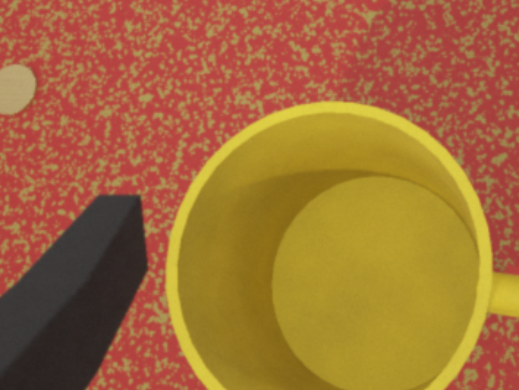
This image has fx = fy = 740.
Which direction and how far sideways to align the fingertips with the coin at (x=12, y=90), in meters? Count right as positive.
-0.151
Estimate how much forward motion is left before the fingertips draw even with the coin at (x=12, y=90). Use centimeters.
21.6
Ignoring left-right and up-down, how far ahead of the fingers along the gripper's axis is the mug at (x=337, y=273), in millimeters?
147
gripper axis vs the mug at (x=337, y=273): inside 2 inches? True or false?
False.
